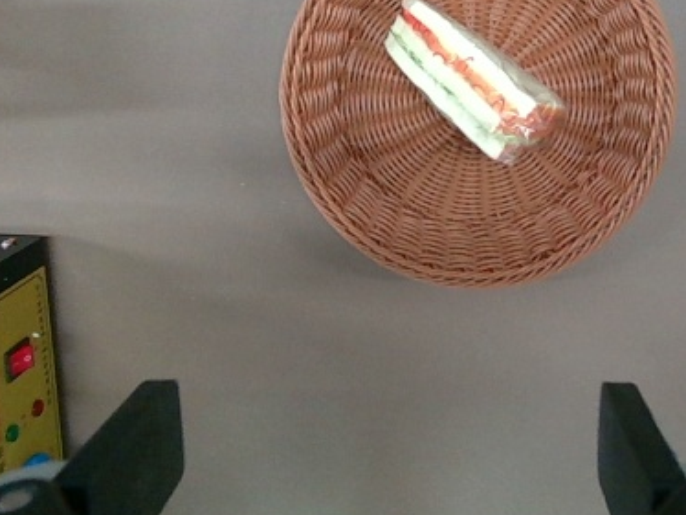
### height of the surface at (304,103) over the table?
Its height is 4.6 centimeters.

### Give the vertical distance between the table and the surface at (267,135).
Its height is 0.0 centimeters.

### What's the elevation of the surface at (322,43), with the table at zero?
Its height is 3.7 centimeters.

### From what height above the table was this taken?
The camera is at 58.0 centimeters.

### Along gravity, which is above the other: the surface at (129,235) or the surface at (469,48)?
It's the surface at (469,48).

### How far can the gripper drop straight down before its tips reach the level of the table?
The drop is 43.3 centimeters.

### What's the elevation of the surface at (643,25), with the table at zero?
Its height is 5.9 centimeters.

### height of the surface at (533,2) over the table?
It's 1.5 centimeters up.

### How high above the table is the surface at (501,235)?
It's 2.5 centimeters up.

